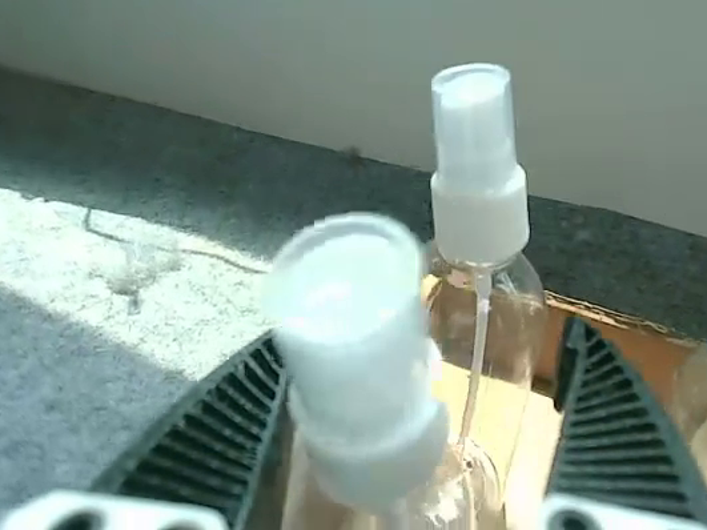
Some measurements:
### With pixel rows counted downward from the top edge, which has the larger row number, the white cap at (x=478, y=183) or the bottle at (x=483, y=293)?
the bottle

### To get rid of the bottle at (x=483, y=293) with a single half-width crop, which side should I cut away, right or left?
right

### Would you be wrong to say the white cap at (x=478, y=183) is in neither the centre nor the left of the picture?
no

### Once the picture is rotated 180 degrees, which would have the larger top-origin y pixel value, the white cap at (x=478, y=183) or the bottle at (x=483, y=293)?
the white cap

